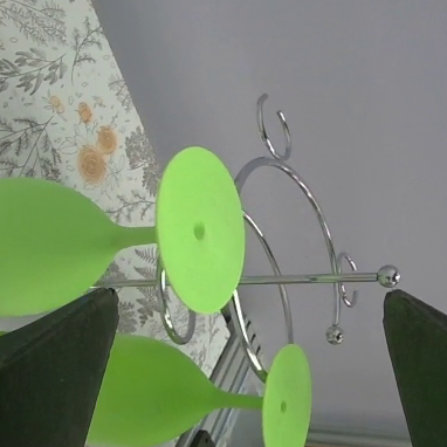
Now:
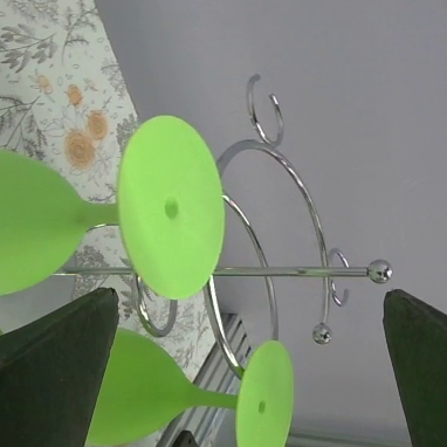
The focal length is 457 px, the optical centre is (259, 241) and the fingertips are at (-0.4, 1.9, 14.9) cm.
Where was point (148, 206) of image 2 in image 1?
[179, 231]
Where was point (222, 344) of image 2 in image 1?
[246, 352]
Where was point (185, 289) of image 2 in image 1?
[214, 304]
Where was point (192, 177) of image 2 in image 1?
[216, 200]
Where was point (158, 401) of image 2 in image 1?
[184, 406]
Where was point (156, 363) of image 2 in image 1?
[181, 369]
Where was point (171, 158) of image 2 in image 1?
[197, 185]
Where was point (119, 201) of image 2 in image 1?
[157, 228]
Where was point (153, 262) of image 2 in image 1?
[186, 280]
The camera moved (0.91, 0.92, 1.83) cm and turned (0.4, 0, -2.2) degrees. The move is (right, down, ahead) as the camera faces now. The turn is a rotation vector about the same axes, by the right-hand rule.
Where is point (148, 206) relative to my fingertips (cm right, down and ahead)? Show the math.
In image 1: (179, 231)
Lens distortion: small
With the camera's turn undone = (179, 231) rotated by (-0.4, 0, 2.2) degrees = (179, 231)
Shift in x = 179 - 148 = 31 px
Pixels from centre = 179 - 259 = -80 px
Depth = (focal length × move right - pixels from centre × move ahead) / shift = (457 × 0.91 - (-80) × 1.83) / 31 = (415.87 - (-146.4)) / 31 = 562.27 / 31 = 18.1 cm
Right of the camera = (x - centre x) × depth / focal length = (148 - 259) × 18.1 / 457 = -4.4 cm
Down from the camera = (y - centre y) × depth / focal length = (206 - 241) × 18.1 / 457 = -1.4 cm
From the fingertips = (right, down, depth) - fingertips = (-4.4, -1.4, 18.1) - (-0.4, 1.9, 14.9) = (-4.0, -3.3, 3.2) cm
Is that point where the fingertips would close? no
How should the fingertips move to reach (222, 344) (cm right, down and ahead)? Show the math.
In image 1: (246, 352)
Lens distortion: small
With the camera's turn undone = (246, 352) rotated by (-0.4, 0, 2.2) degrees = (242, 355)
Shift in x = 242 - 222 = 20 px
Pixels from centre = 242 - 259 = -17 px
Depth = (focal length × move right - pixels from centre × move ahead) / shift = (457 × 0.91 - (-17) × 1.83) / 20 = (415.87 - (-31.11)) / 20 = 446.98 / 20 = 22.3 cm
Right of the camera = (x - centre x) × depth / focal length = (222 - 259) × 22.3 / 457 = -1.8 cm
Down from the camera = (y - centre y) × depth / focal length = (344 - 241) × 22.3 / 457 = 5.0 cm
From the fingertips = (right, down, depth) - fingertips = (-1.8, 5.0, 22.3) - (-0.4, 1.9, 14.9) = (-1.4, 3.1, 7.4) cm
Is that point where the fingertips would close? no
